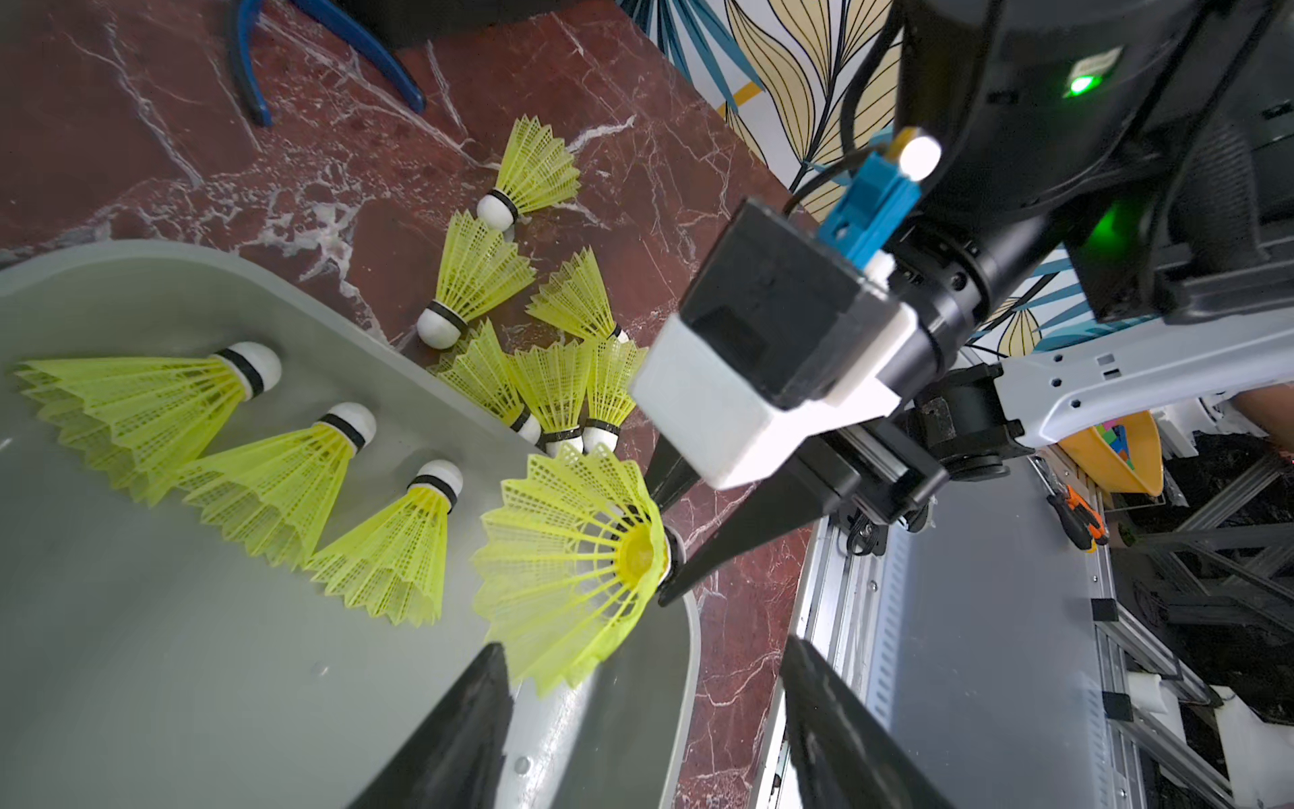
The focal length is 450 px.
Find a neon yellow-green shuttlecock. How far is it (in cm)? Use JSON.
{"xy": [397, 532], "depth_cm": 22.8}
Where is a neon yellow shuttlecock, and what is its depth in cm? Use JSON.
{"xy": [141, 411], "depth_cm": 18.6}
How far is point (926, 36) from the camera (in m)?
0.11
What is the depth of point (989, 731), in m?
0.46
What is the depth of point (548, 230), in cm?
38.3
